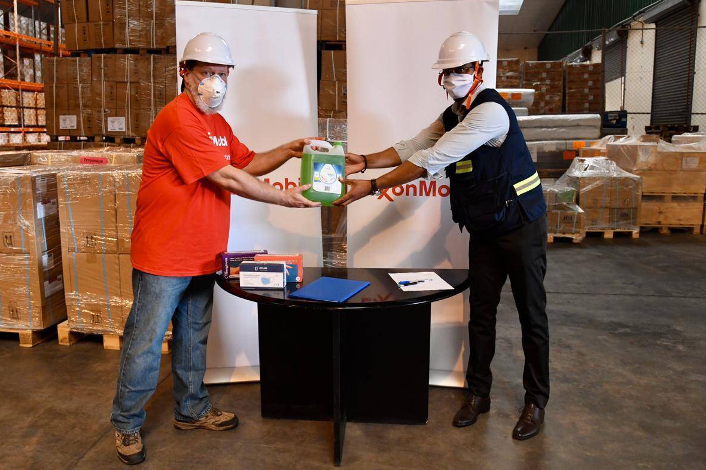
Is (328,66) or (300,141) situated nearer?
(300,141)

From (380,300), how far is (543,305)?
98 centimetres

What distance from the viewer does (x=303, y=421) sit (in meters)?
3.01

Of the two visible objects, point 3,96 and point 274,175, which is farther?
point 3,96

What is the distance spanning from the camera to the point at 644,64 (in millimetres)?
13151

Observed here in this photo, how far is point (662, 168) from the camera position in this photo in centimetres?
822

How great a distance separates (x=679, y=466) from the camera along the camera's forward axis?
260 centimetres

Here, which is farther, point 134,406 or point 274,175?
point 274,175

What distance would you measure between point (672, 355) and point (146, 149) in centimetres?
357

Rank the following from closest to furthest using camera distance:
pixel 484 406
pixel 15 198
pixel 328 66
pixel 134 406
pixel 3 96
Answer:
pixel 134 406 < pixel 484 406 < pixel 15 198 < pixel 328 66 < pixel 3 96

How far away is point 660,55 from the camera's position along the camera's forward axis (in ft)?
41.4

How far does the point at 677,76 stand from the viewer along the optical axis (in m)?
11.9

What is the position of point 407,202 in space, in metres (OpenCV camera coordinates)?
(0.31, -0.19, 3.38)

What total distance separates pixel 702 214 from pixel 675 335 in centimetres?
492

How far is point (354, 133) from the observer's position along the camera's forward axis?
3.37 m

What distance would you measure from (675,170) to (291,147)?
7.09 m

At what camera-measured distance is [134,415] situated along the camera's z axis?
8.59 feet

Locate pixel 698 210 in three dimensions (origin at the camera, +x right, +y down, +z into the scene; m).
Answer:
(4.94, -0.35, 8.36)

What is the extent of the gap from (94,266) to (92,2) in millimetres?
3650

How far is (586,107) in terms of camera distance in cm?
1113

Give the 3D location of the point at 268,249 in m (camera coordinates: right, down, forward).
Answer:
(-0.51, 0.09, 3.49)

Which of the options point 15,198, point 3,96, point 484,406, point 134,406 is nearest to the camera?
point 134,406

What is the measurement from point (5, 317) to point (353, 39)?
3.09m
